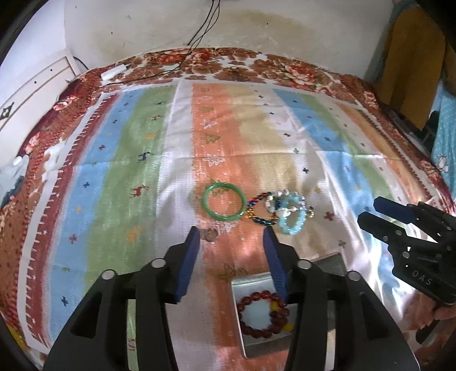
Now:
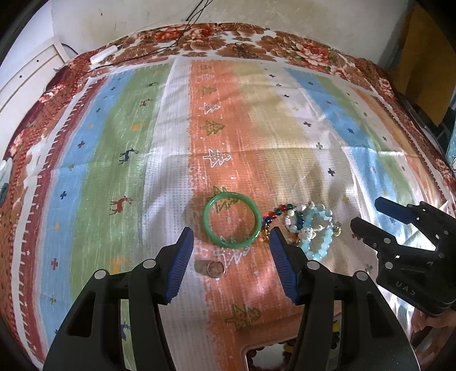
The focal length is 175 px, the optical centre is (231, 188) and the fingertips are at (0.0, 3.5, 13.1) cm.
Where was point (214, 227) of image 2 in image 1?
[211, 206]
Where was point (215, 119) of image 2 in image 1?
[212, 132]
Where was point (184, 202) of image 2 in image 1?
[189, 189]
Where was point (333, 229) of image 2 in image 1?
[306, 211]
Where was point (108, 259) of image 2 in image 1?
[125, 230]
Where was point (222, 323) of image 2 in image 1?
[215, 279]
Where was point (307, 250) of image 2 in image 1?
[284, 225]
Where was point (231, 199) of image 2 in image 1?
[224, 188]
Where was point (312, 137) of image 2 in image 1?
[290, 145]
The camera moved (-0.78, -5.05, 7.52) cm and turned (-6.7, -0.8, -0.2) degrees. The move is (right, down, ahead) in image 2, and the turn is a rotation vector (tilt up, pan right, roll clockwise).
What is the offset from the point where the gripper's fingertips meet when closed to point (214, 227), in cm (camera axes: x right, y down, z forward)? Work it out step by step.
Same point in image 1: (211, 206)
Lens distortion: small
Corrected for the turn = (211, 206) rotated by (6.7, 0.8, 0.2) degrees = (214, 185)
Disparity in y = 185 − 227 = -42 px
Pixels from centre = 185 − 188 = -3 px
Depth = (focal length × move down − pixels from centre × move ahead) ÷ disparity = (175 × (-5.05) − (-3) × 7.52) ÷ (-42) = (-883.75 − (-22.56)) ÷ (-42) = -861.19 ÷ (-42) = 20.5 cm
Right of the camera = (x − centre x) × depth ÷ focal length = (214 − 231) × 20.5 ÷ 175 = -2.0 cm
Down from the camera = (y − centre y) × depth ÷ focal length = (227 − 188) × 20.5 ÷ 175 = 4.6 cm
Offset = (right, down, depth) − fingertips = (-2.0, 4.6, 20.5) − (0.0, 3.5, 13.1) = (-2.0, 1.1, 7.4) cm
Between the fingers? no
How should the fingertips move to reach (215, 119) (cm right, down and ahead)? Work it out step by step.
Same point in image 1: (212, 132)
Lens distortion: too large to triangulate
Depth ≈ 30.3 cm
Right of the camera ≈ -2.9 cm
Down from the camera ≈ -12.6 cm
Offset = (right, down, depth) − fingertips = (-2.9, -12.6, 30.3) − (0.0, 3.5, 13.1) = (-2.9, -16.1, 17.2) cm
Between the fingers? no
